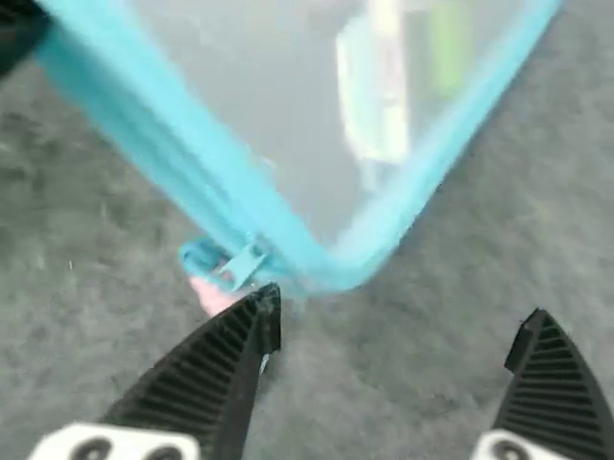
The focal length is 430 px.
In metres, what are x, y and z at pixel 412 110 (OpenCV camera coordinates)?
(0.047, -0.059, 0.212)

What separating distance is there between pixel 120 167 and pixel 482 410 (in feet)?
0.700

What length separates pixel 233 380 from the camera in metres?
0.096

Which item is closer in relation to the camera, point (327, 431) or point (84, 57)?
point (84, 57)

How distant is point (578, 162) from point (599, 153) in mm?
14

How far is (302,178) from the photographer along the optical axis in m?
0.203

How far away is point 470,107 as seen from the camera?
212 millimetres

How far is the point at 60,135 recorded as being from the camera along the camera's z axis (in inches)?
7.24

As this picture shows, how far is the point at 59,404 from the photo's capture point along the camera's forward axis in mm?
191

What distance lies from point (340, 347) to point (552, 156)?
0.148 metres

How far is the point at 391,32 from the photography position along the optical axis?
0.685 feet

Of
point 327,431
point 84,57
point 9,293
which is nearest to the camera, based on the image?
point 84,57

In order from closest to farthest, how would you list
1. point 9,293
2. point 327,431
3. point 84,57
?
1. point 84,57
2. point 9,293
3. point 327,431

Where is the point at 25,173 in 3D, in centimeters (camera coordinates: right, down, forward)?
(-12.3, -2.4, 18.2)

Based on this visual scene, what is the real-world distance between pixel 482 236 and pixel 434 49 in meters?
0.096

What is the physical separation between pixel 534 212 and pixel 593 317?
68 millimetres

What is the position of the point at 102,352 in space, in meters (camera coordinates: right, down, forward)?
(-0.095, 0.054, 0.193)

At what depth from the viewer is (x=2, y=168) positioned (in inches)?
7.10

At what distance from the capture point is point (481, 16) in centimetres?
21.9

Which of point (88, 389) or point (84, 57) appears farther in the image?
point (88, 389)

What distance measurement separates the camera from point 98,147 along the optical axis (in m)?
0.187

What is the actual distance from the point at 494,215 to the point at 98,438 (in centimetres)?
20.2

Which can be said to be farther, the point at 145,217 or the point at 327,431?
the point at 327,431
